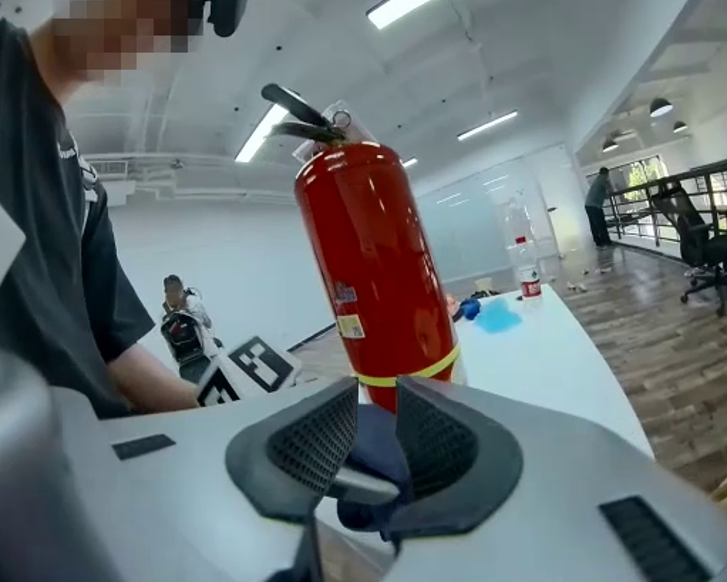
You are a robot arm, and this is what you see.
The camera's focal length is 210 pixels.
measured depth of the extinguisher at 374,281: 18 centimeters
depth at pixel 448,80: 238 centimeters
farther one between pixel 205,281 and pixel 243,262: pixel 243,262
depth reading for pixel 427,86: 251 centimeters
